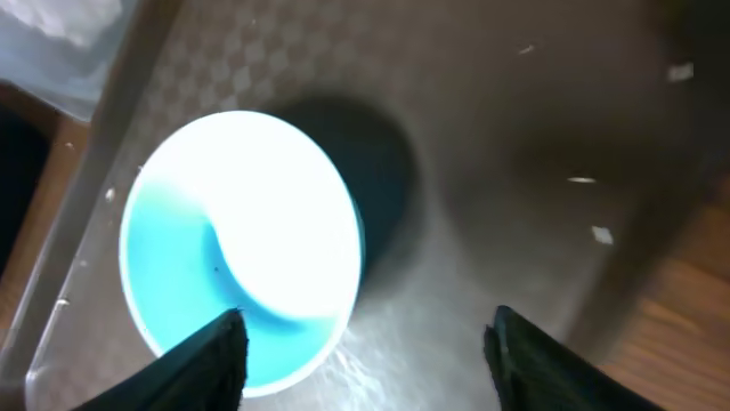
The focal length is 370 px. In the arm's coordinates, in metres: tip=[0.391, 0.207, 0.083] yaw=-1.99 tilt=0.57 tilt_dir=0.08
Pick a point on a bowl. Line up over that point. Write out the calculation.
Bowl: pixel (245, 230)
Going straight down, the gripper lands at: (416, 288)
Error right in the picture ~ -0.095 m
Error up in the picture ~ 0.028 m
Picture right, in the arm's axes = (cos(yaw), sin(yaw)) = (cos(-1.99), sin(-1.99)) = (-0.407, -0.913)
Picture up, in the arm's axes = (-sin(yaw), cos(yaw)) = (0.913, -0.407)
Move = error right * picture right + error up * picture up = -0.095 * (-0.407, -0.913) + 0.028 * (0.913, -0.407) = (0.064, 0.075) m
New position = tip + move = (0.391, 0.207) + (0.064, 0.075) = (0.455, 0.282) m
Distance to move = sqrt(0.064**2 + 0.075**2) = 0.099 m
Lined up before the move (within 0.02 m)? 0.099 >= 0.02, so no
